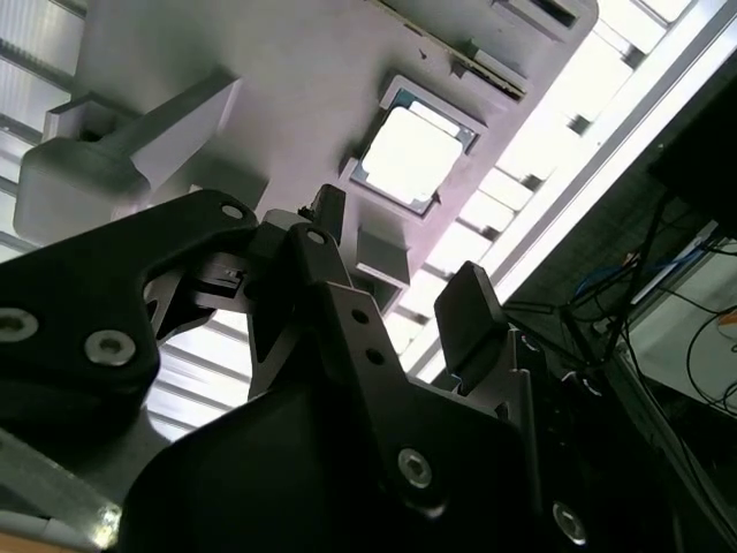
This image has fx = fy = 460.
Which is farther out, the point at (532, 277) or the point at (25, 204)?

point at (532, 277)

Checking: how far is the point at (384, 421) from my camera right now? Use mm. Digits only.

71

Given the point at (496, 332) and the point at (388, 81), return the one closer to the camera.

point at (496, 332)

